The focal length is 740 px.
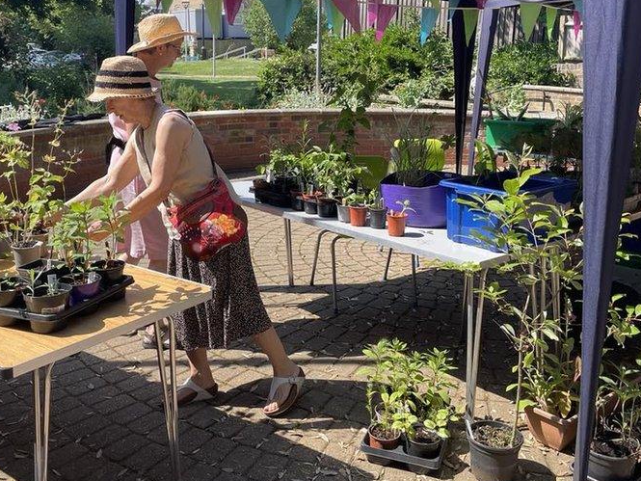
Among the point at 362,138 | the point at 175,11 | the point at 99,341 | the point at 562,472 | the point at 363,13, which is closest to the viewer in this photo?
the point at 99,341

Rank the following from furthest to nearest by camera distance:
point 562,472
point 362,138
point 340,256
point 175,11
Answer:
1. point 175,11
2. point 362,138
3. point 340,256
4. point 562,472

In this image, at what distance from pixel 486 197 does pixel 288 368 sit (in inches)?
47.2

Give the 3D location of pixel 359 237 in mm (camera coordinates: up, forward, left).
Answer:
(14, 3640, -187)

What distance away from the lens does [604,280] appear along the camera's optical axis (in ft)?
7.90

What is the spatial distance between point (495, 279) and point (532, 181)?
208cm

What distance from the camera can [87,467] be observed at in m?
3.00

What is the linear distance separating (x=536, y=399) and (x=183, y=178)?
178 centimetres

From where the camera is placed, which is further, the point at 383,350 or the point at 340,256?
the point at 340,256

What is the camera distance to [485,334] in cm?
448

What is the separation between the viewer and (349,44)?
1534cm

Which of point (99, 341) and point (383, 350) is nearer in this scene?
point (99, 341)

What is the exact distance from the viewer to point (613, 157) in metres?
2.28

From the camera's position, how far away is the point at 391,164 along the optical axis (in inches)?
157

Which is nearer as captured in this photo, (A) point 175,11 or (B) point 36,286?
(B) point 36,286

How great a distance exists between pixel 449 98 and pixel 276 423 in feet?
35.0

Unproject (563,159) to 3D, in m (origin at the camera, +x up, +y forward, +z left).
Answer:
(0.45, 4.21, -1.35)

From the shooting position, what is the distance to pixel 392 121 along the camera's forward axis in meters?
10.3

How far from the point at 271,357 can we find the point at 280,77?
12.6 metres

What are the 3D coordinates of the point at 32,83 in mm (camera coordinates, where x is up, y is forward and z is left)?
(3322, 15464, 6092)

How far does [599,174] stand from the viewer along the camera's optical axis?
233 centimetres

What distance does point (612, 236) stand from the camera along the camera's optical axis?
7.75 feet

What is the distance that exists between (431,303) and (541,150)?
126 cm
